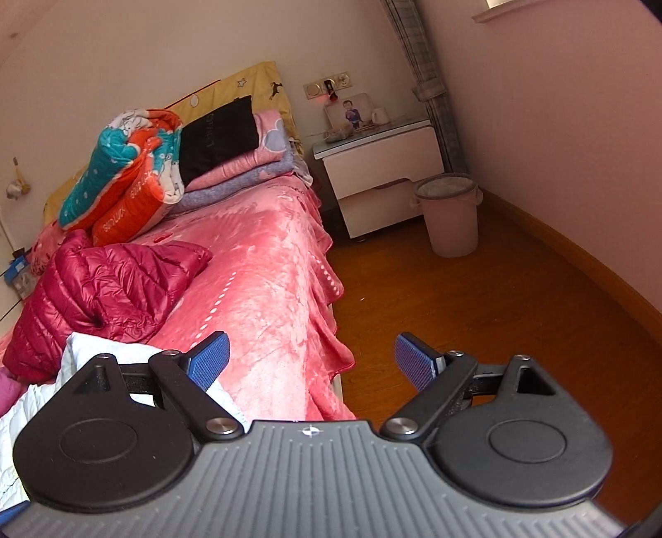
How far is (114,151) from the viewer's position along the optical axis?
0.902 m

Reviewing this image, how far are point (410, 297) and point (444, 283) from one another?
140mm

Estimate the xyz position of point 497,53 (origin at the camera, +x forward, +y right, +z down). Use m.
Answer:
(0.812, 0.663, -0.819)

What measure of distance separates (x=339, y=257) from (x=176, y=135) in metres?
1.010

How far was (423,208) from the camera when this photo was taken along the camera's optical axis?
1162 millimetres

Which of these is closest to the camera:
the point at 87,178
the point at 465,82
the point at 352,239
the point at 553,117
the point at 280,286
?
the point at 280,286

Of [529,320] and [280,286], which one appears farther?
[529,320]

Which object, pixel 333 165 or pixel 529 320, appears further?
pixel 333 165

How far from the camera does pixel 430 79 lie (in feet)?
4.207

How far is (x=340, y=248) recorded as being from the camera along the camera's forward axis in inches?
62.25

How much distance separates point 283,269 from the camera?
505 mm

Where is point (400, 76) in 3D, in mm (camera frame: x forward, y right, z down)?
(1492, 441, -1113)

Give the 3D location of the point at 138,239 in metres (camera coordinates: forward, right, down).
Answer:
(1.149, -0.805, -0.123)

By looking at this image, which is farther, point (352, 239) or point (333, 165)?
point (352, 239)

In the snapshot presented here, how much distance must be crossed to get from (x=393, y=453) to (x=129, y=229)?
1.397 metres

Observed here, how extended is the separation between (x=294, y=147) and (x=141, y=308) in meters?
1.265

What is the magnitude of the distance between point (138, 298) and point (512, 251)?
4.063 feet

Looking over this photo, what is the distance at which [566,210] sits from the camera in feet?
2.742

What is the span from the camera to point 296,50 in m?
1.384

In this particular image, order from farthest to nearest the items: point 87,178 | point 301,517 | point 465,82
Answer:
point 465,82 → point 87,178 → point 301,517

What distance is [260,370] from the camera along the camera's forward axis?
0.911ft

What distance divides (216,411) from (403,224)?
5.114 feet

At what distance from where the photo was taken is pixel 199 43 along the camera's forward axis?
4.222 feet
